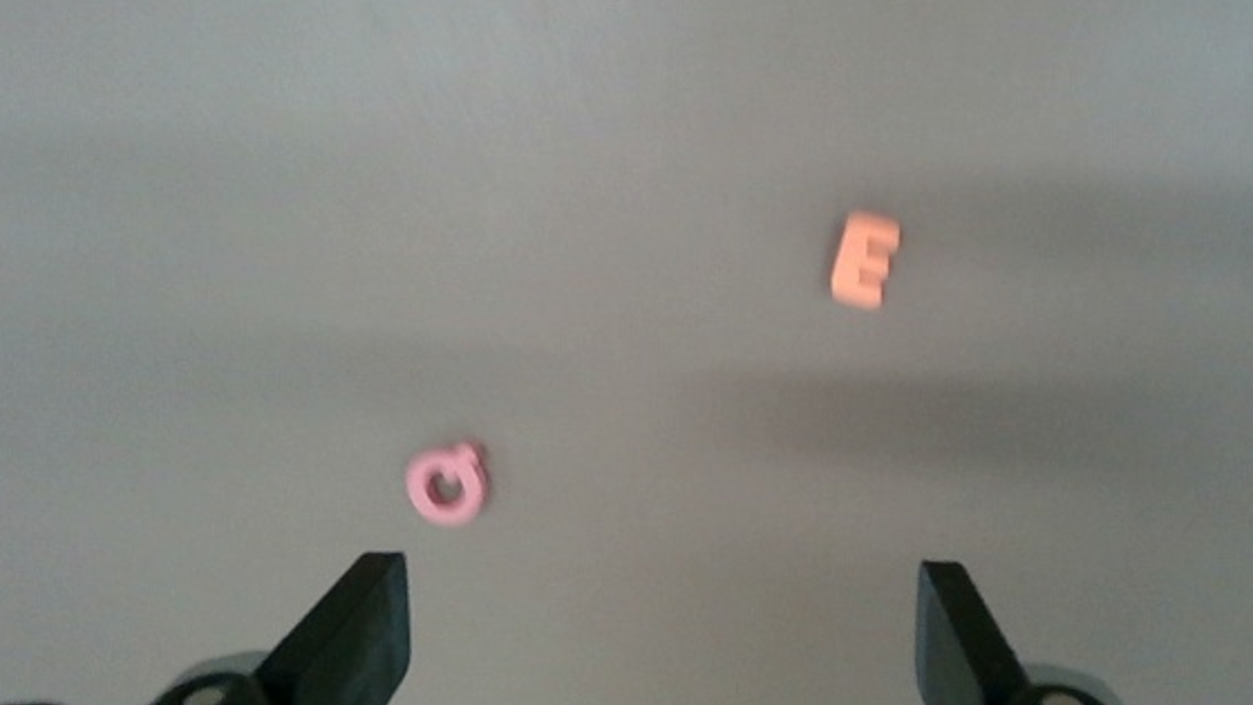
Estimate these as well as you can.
The true width of the pink letter is 36 mm.
